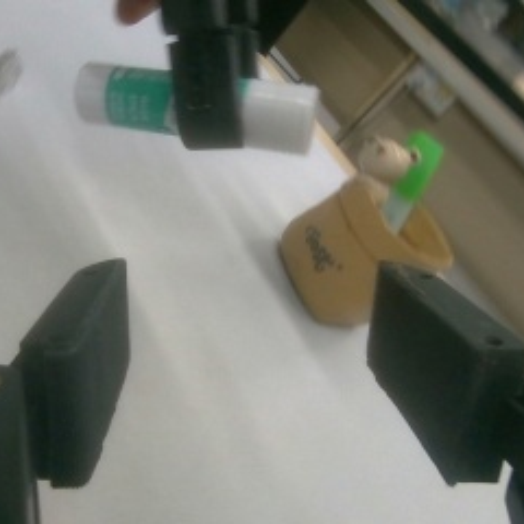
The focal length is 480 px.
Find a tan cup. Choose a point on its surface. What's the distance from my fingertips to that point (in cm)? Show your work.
Where the fingertips would meet: at (244, 289), depth ≈ 11.2 cm
Tan cup: at (337, 239), depth ≈ 28.3 cm
Forward = object depth - fingertip depth = 28.3 - 11.2 = 17.1 cm
Right of the fingertips ≈ 6.9 cm
Down from the fingertips ≈ -2.0 cm
Distance = √(forward² + right² + down²) = √(17.1² + 6.9² + (-2.0)²) = 18.5 cm
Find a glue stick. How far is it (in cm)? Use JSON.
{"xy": [121, 92], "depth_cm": 19.0}
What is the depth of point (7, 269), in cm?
19.7
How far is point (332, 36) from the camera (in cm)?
160.8
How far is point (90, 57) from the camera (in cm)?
34.7
